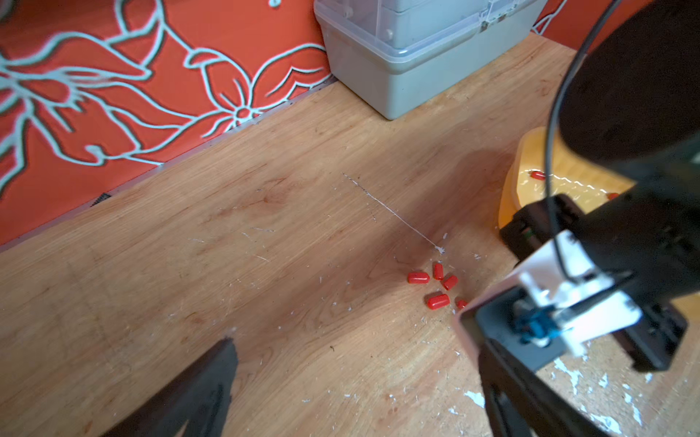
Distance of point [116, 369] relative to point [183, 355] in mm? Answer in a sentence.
I'd say 67 millimetres.
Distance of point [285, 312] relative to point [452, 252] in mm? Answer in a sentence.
I'd say 208 millimetres.
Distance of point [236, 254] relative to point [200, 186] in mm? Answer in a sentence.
I'd say 132 millimetres.
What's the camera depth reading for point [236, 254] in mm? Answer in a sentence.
The camera is 311 millimetres from point [236, 254].
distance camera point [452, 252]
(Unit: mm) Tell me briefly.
About 301 millimetres from the camera.
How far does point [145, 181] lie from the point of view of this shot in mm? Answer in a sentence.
Its depth is about 378 millimetres.
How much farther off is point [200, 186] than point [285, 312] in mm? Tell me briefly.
Estimated 95 millimetres.
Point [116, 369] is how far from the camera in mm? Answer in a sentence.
It's about 251 millimetres away.
